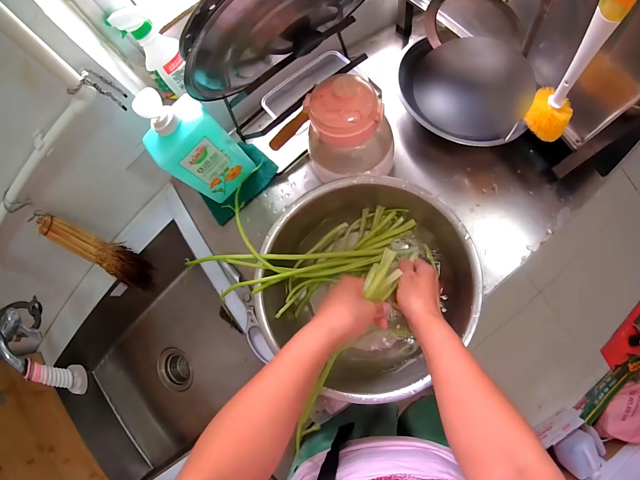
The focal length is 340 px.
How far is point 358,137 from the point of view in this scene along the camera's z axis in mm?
394

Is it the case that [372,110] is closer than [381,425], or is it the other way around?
[372,110]

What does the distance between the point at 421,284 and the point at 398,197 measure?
148 millimetres

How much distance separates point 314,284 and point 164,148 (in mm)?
287

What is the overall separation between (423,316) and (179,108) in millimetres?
400

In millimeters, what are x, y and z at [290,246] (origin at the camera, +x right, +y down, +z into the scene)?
(-46, 10, 547)

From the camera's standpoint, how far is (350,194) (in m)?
0.53

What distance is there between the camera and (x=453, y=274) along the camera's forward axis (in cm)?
45.2

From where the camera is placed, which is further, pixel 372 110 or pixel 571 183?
pixel 571 183

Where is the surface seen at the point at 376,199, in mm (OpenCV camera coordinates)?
(83, -61, 504)

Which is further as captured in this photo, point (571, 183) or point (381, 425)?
point (381, 425)

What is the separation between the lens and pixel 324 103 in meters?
0.39

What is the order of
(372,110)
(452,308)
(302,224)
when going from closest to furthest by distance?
1. (372,110)
2. (452,308)
3. (302,224)

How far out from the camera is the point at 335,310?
36.2 centimetres

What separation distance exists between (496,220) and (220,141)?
436 mm

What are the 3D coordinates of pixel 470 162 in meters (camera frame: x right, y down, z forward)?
(0.249, -0.137, 0.528)

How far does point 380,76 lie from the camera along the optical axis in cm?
60.3

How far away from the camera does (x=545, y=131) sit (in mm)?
340

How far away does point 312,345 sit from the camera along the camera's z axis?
1.089 ft

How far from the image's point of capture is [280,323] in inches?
18.45

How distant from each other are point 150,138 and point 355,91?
0.866ft

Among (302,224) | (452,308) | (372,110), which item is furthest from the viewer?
(302,224)

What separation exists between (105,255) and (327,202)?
39.5cm
